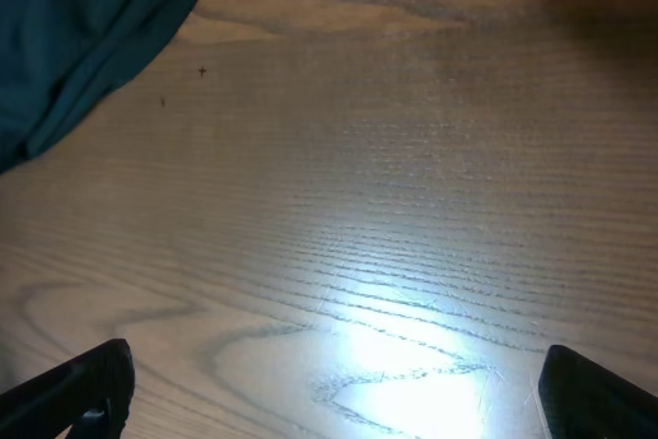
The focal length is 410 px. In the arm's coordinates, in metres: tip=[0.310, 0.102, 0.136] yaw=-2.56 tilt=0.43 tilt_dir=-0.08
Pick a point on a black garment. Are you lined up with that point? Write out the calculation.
Black garment: at (33, 54)
Where the gripper would land: (428, 245)
Error right in the picture ~ -0.286 m
Error up in the picture ~ 0.121 m
Picture right, in the arm's axes = (cos(yaw), sin(yaw)) = (cos(-2.56), sin(-2.56)) = (-0.836, -0.549)
Picture up, in the arm's axes = (-sin(yaw), cos(yaw)) = (0.549, -0.836)
Move = error right * picture right + error up * picture up = -0.286 * (-0.836, -0.549) + 0.121 * (0.549, -0.836) = (0.306, 0.056) m
Goal = tip + move = (0.310, 0.102) + (0.306, 0.056) = (0.616, 0.158) m
Distance to move = sqrt(0.306**2 + 0.056**2) = 0.311 m
Lined up (within 0.02 m)? 0.311 >= 0.02, so no
